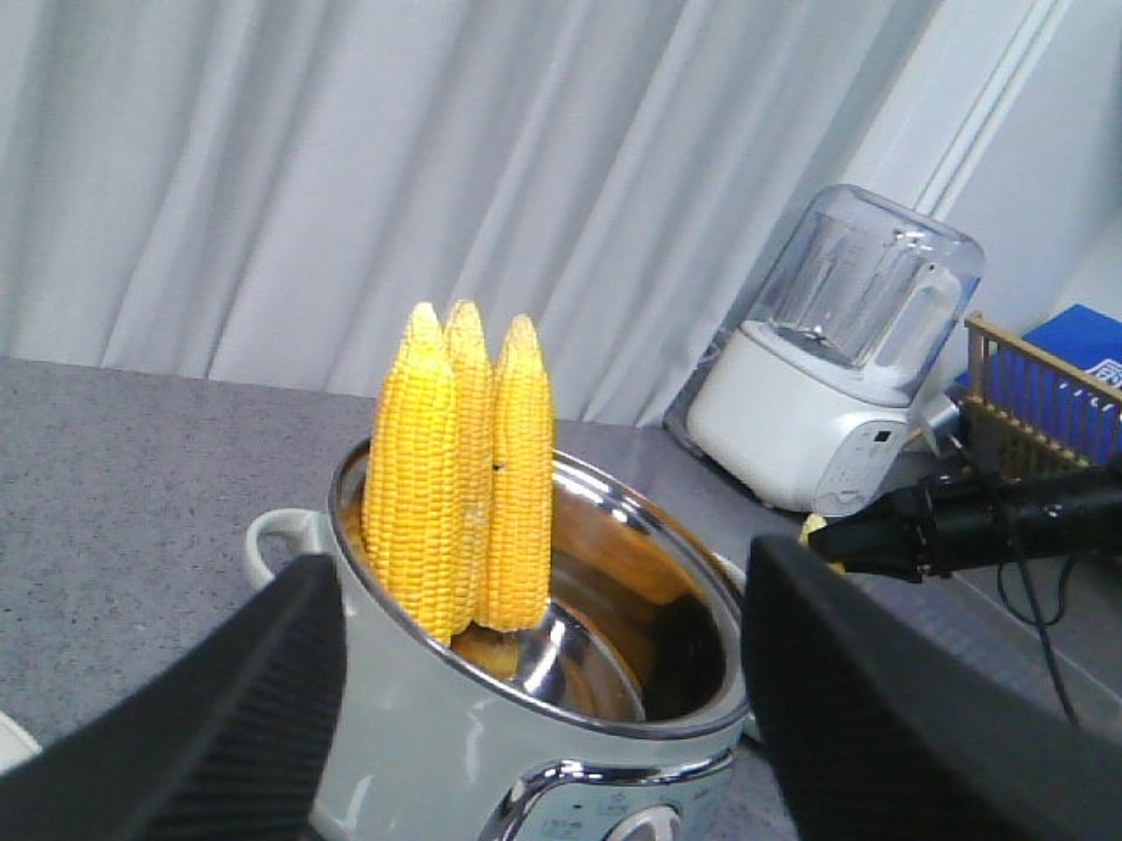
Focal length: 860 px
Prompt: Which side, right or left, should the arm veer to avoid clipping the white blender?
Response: left

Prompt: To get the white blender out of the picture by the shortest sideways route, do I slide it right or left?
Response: right

